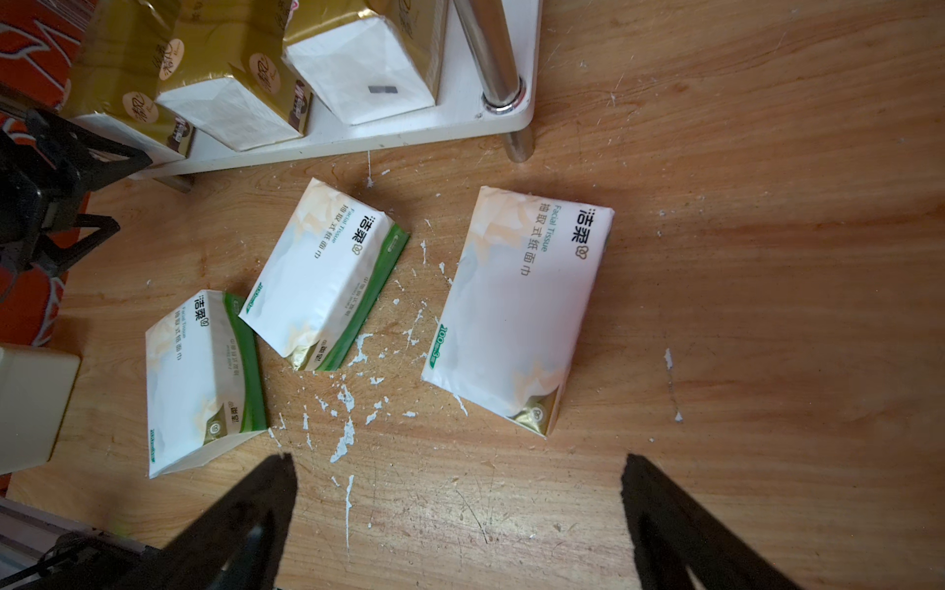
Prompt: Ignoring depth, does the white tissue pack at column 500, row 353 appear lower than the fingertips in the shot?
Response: no

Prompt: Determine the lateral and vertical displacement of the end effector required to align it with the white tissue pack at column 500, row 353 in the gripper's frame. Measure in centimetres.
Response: 2.1 centimetres to the right / 3.5 centimetres down

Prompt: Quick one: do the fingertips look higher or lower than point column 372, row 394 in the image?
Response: lower

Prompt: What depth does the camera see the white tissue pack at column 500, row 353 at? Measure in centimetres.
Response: 20.1 centimetres

